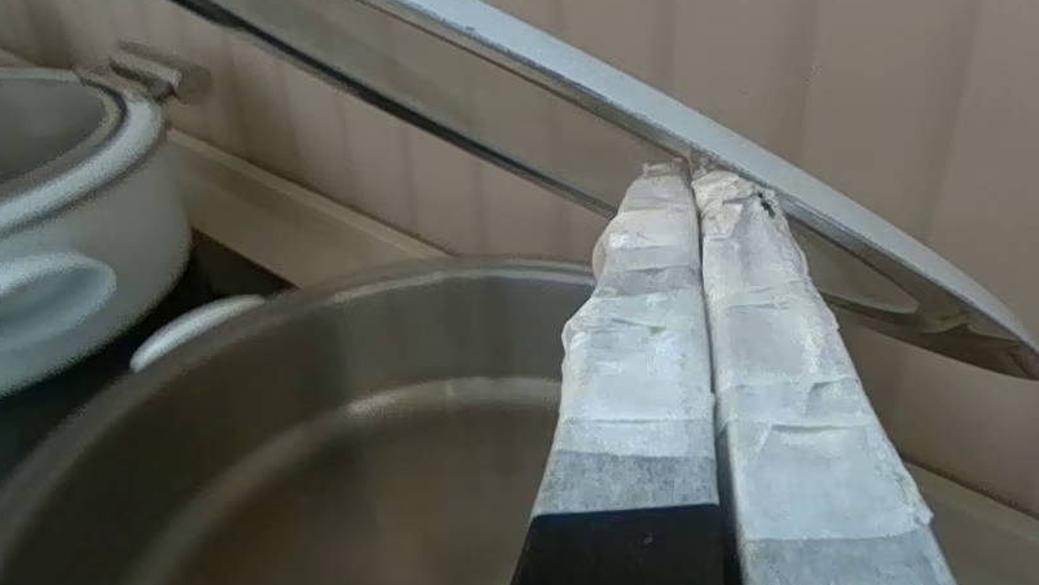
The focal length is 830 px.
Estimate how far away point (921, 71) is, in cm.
35.0
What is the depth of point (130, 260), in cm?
51.4
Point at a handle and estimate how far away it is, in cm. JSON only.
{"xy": [30, 300], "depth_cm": 45.9}
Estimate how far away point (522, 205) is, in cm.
53.1
